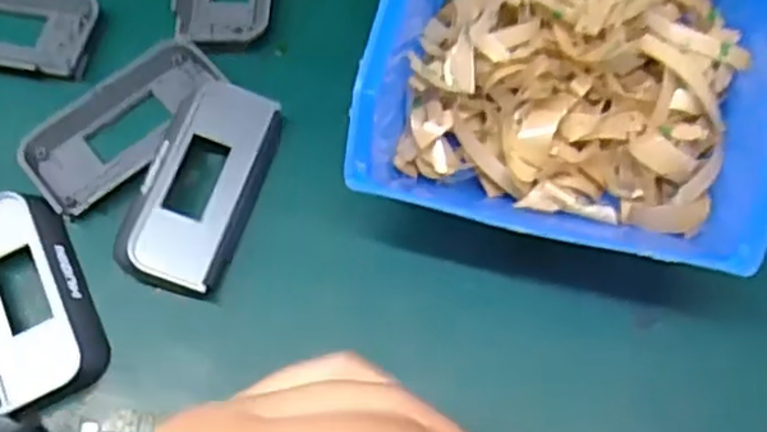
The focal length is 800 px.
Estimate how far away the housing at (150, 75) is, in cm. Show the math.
Edge pixels: (36, 186), (209, 60)
Physical span ≈ 7.8 cm
Span in pixels = √((209 - 36)² + (186 - 60)²) = 214 px
Distance from the camera = focal length · physical span / span in pixels = 800 · 7.8 / 214 = 29.2 cm
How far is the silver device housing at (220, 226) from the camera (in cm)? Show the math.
Edge pixels: (243, 87), (155, 284)
Physical span ≈ 7.4 cm
Span in pixels = √((243 - 155)² + (284 - 87)²) = 216 px
Distance from the camera = focal length · physical span / span in pixels = 800 · 7.4 / 216 = 27.4 cm
